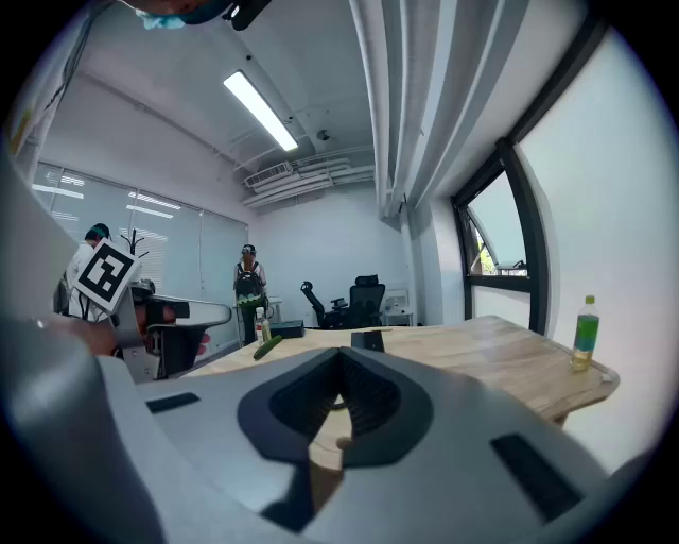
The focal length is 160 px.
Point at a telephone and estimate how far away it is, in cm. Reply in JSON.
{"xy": [367, 341], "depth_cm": 53.5}
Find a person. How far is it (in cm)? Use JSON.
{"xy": [249, 282], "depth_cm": 176.0}
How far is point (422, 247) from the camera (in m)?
2.033
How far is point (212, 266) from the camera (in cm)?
224.1
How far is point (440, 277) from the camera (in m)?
1.463
